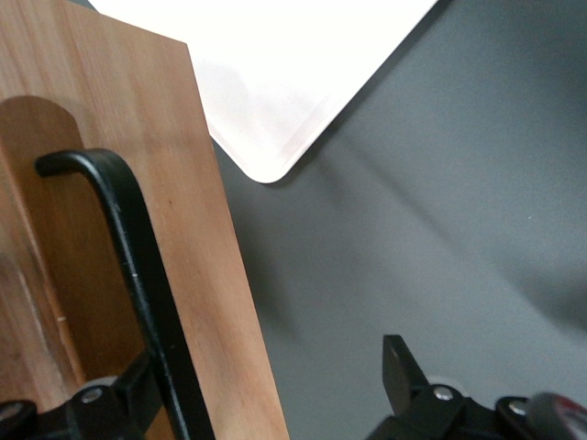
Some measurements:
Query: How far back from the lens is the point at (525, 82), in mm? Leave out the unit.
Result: 274
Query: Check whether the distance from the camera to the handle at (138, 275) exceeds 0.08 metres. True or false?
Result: true
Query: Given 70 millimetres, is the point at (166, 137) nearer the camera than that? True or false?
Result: false
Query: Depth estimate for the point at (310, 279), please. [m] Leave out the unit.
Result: 0.396
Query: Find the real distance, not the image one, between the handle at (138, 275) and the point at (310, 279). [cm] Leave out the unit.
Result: 29.7
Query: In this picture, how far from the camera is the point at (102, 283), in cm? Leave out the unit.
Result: 13.1
